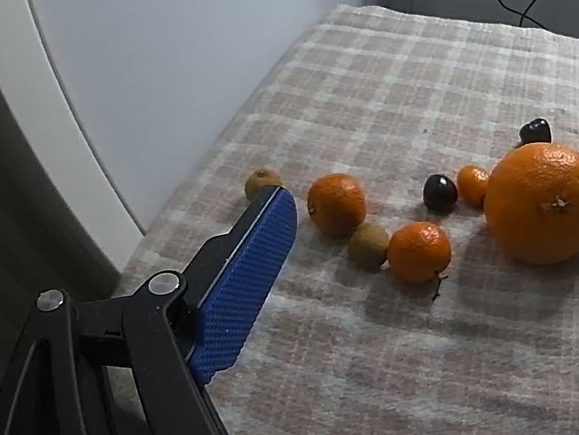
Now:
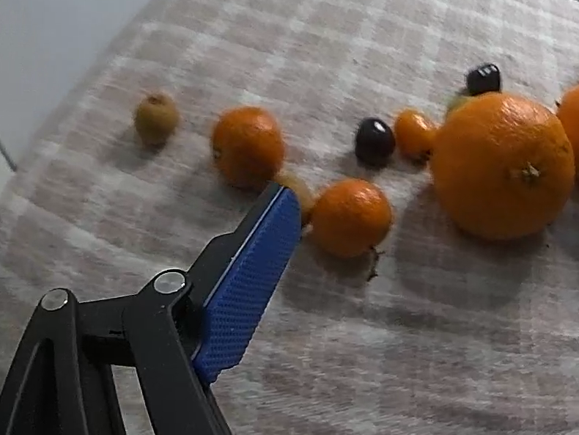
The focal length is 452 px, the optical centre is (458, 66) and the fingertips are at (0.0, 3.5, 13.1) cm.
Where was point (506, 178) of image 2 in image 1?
[539, 211]
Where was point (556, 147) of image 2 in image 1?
out of view
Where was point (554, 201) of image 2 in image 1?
out of view
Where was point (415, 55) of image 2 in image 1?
[478, 119]
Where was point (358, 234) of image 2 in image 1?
[422, 263]
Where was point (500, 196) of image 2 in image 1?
[537, 226]
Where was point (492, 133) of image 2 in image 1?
[526, 176]
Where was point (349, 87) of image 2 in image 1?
[420, 152]
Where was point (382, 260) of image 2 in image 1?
[444, 283]
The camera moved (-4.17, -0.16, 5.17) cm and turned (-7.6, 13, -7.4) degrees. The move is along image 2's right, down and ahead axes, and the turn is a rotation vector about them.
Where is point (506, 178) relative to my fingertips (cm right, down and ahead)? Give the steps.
Match in image 1: (539, 211)
Lens distortion: small
Without the rotation = (539, 211) rotated by (7.6, -13, 7.4) degrees = (420, 148)
Parallax in x = 420 - 506 = -86 px
Pixels from centre = 420 - 458 = -38 px
Depth = (focal length × move right - pixels from centre × move ahead) / parallax = (452 × (-4.17) - (-38) × 5.17) / (-86) = (-1884.84 - (-196.46)) / (-86) = -1688.38 / (-86) = 19.6 cm
Right of the camera ≈ 2.1 cm
Down from the camera ≈ 5.0 cm
From the fingertips = (right, down, depth) - fingertips = (2.1, 5.0, 19.6) - (0.0, 3.5, 13.1) = (2.1, 1.5, 6.5) cm
Between the fingers? no
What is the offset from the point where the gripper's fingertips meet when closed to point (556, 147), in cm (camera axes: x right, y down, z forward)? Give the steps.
Match in image 1: out of view, so can't triangulate
Depth by eye ≈ 21.4 cm
Right of the camera ≈ 4.8 cm
Down from the camera ≈ 4.0 cm
From the fingertips = (right, down, depth) - fingertips = (4.8, 4.0, 21.4) - (0.0, 3.5, 13.1) = (4.8, 0.5, 8.3) cm
Between the fingers? no
